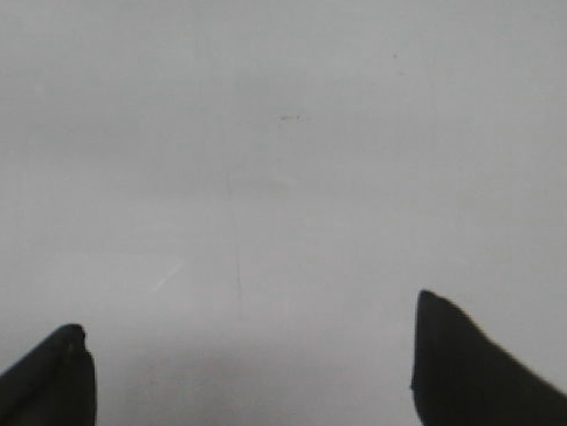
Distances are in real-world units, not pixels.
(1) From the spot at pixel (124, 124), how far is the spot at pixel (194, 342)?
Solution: 13.2 cm
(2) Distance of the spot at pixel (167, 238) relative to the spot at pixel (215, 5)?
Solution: 11.8 cm
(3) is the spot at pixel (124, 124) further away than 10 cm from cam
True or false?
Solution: true
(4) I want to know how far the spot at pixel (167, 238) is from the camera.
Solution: 29.5 cm
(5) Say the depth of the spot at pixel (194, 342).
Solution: 32.7 cm
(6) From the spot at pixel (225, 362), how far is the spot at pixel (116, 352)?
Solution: 6.3 cm
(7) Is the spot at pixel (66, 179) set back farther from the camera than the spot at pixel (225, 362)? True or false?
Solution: false
